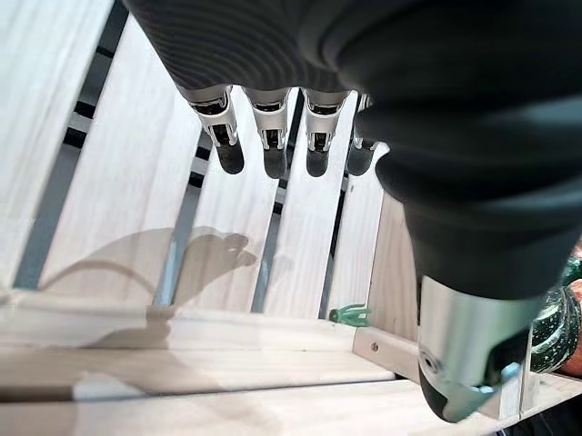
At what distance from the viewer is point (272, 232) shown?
0.824ft

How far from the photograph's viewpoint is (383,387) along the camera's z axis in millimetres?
192

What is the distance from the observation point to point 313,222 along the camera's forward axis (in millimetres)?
276

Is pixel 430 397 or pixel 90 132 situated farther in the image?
pixel 90 132

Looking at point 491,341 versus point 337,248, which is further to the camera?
point 337,248

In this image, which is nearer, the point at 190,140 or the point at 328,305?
the point at 190,140

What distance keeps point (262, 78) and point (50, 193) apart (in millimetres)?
163

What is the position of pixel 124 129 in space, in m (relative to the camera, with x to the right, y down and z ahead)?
(-0.115, -0.070, 0.190)

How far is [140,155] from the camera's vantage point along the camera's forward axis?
195mm

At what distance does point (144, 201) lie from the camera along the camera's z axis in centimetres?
19.6

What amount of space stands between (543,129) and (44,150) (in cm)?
22.6

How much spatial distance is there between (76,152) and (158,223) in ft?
0.207

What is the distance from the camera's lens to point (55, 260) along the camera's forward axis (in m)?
0.170

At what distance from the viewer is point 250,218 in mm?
240

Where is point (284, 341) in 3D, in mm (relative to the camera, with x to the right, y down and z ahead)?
(-10, 85, 226)

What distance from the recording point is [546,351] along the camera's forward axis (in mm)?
254

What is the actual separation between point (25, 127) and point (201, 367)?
17.1cm

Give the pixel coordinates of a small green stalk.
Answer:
[350, 315]
